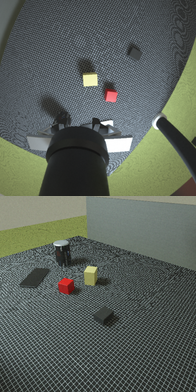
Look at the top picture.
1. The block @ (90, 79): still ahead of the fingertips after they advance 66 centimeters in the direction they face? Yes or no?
no
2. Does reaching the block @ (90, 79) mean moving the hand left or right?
right
